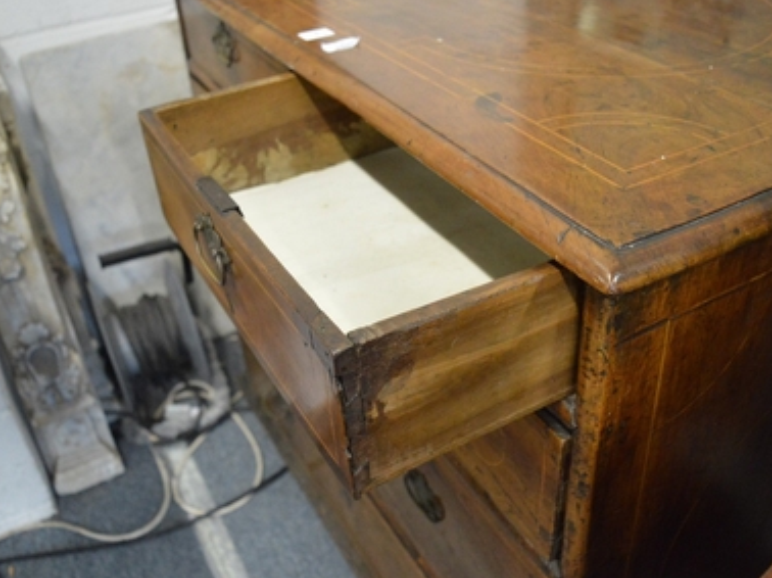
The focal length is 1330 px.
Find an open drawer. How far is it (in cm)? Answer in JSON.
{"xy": [362, 274], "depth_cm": 133.3}
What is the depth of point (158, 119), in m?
1.402
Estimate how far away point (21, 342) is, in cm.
185.1
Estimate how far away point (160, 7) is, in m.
1.947
